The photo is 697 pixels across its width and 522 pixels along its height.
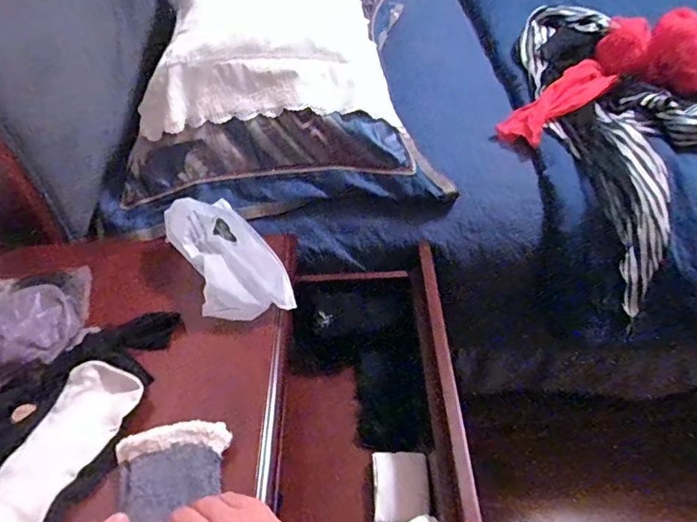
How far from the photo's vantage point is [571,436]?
0.930 metres

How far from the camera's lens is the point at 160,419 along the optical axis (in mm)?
547

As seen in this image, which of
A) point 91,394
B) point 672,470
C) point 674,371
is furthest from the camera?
point 672,470

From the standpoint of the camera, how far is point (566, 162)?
753 millimetres

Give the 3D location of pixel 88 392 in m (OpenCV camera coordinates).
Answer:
(-0.269, 0.137, 0.536)

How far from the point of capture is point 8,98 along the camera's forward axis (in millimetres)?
675

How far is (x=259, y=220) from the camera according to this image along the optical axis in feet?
2.501

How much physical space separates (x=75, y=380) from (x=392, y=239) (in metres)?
0.440

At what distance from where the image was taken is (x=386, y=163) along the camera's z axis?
0.735m

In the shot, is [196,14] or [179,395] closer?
[179,395]

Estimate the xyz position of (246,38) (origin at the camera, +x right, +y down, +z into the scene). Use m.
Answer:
(-0.144, -0.317, 0.734)

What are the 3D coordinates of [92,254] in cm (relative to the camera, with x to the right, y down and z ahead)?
(-36.8, -1.0, 74.6)

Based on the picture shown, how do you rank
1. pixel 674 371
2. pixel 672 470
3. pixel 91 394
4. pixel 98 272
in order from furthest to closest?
1. pixel 672 470
2. pixel 674 371
3. pixel 98 272
4. pixel 91 394

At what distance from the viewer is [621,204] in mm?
709

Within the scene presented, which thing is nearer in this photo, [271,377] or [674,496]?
[271,377]

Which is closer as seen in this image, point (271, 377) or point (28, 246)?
point (271, 377)

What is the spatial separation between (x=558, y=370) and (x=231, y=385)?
0.581 meters

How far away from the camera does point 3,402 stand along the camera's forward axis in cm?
52.9

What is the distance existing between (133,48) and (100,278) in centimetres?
44.7

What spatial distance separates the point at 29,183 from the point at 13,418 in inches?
13.71

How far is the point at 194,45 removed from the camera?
2.419 ft

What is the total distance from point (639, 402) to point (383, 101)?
2.167ft

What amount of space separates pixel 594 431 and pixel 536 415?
0.344ft
